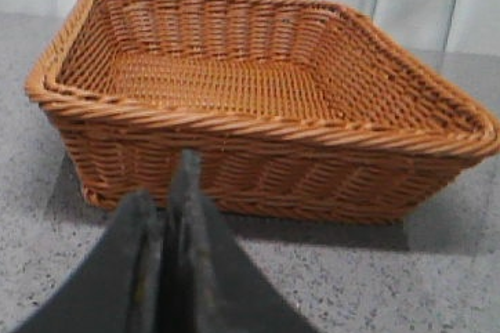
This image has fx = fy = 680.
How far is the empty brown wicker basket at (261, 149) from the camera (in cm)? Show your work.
True span ≈ 23.8 cm
Opposite edges: (26, 92), (499, 120)
Apparent span = √((499 - 26)² + (120 - 92)²) = 474 px
Depth = focal length · true span / apparent span = 680 · 23.8 / 474 = 34.1 cm
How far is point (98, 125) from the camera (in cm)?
31.3
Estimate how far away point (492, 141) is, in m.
0.322
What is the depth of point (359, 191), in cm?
34.3
